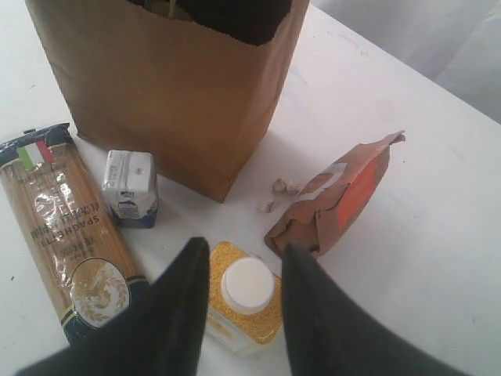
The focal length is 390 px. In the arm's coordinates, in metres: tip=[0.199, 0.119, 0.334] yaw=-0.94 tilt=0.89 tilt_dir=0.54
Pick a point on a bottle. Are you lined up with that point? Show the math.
Bottle: pixel (244, 315)
Where the gripper would land if lowered vertically: (205, 361)
Offset right in the picture: about 0.022 m
Offset up in the picture: about 0.020 m
Picture right, in the arm's axes = (cos(yaw), sin(yaw)) = (cos(-0.94), sin(-0.94)) = (0.590, -0.808)
Picture up, in the arm's axes = (-sin(yaw), cos(yaw)) = (0.808, 0.590)
Move = offset right * picture right + offset up * picture up = 0.022 * (0.590, -0.808) + 0.020 * (0.808, 0.590) = (0.029, -0.006) m
Target = tip + move = (0.199, 0.119) + (0.029, -0.006) = (0.228, 0.113) m
Length of the move = sqrt(0.029^2 + (-0.006)^2) = 0.030 m
Lined up (within 0.02 m)? 0.030 >= 0.02, so no
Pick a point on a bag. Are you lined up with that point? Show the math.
Bag: pixel (182, 92)
Where the gripper would land if lowered vertically: (205, 361)
Offset right in the picture: about -0.039 m
Offset up in the picture: about 0.174 m
Picture right, in the arm's axes = (cos(yaw), sin(yaw)) = (cos(-0.94), sin(-0.94)) = (0.590, -0.808)
Picture up, in the arm's axes = (-sin(yaw), cos(yaw)) = (0.808, 0.590)
Move = offset right * picture right + offset up * picture up = -0.039 * (0.590, -0.808) + 0.174 * (0.808, 0.590) = (0.118, 0.134) m
Target = tip + move = (0.199, 0.119) + (0.118, 0.134) = (0.317, 0.253) m
Length of the move = sqrt(0.118^2 + 0.134^2) = 0.179 m
Lined up (within 0.02 m)? 0.179 >= 0.02, so no
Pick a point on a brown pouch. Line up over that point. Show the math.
Brown pouch: pixel (334, 197)
Where the gripper would land if lowered vertically: (205, 361)
Offset right in the picture: about 0.101 m
Offset up in the picture: about 0.122 m
Picture right, in the arm's axes = (cos(yaw), sin(yaw)) = (cos(-0.94), sin(-0.94)) = (0.590, -0.808)
Picture up, in the arm's axes = (-sin(yaw), cos(yaw)) = (0.808, 0.590)
Move = offset right * picture right + offset up * picture up = 0.101 * (0.590, -0.808) + 0.122 * (0.808, 0.590) = (0.158, -0.010) m
Target = tip + move = (0.199, 0.119) + (0.158, -0.010) = (0.357, 0.109) m
Length of the move = sqrt(0.158^2 + (-0.010)^2) = 0.158 m
Lined up already (within 0.02 m)? 0.158 >= 0.02, so no
